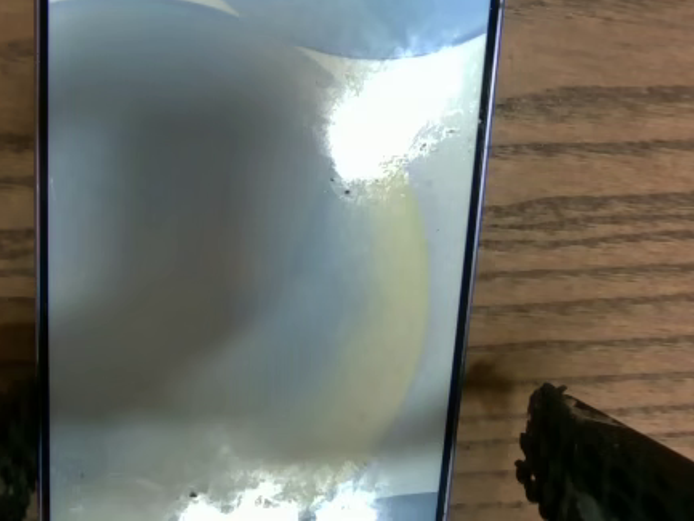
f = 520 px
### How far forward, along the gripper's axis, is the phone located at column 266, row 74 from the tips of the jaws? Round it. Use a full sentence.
Along the gripper's pointing direction, the phone located at column 266, row 74 lies ahead of the fingertips by 2 centimetres.

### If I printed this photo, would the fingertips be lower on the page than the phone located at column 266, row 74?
Yes.

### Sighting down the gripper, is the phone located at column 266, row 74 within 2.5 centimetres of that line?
no

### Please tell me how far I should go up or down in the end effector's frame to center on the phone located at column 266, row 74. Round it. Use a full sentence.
The TCP, moving up or down in the gripper's own frame to center on the phone located at column 266, row 74, needs to go 6 centimetres up.

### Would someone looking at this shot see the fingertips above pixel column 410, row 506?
Yes.

